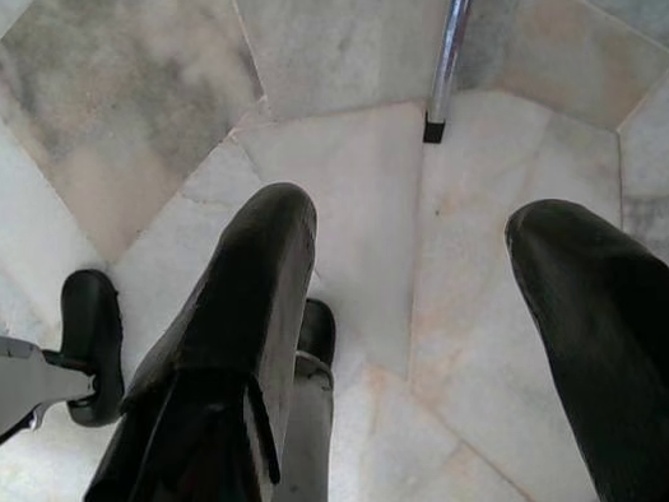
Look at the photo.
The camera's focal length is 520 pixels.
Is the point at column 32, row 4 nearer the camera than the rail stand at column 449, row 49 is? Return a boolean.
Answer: False
